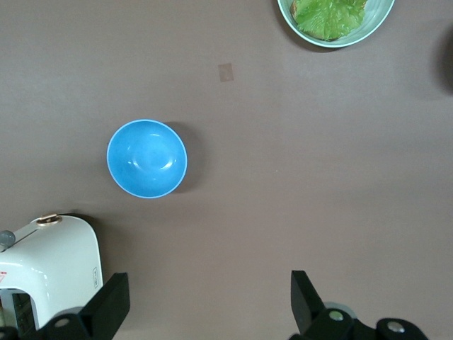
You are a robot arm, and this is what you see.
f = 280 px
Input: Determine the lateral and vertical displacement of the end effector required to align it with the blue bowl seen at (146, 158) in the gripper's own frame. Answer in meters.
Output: left by 0.141 m, up by 0.059 m
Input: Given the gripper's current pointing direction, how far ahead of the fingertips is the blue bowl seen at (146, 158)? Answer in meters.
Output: approx. 0.345 m
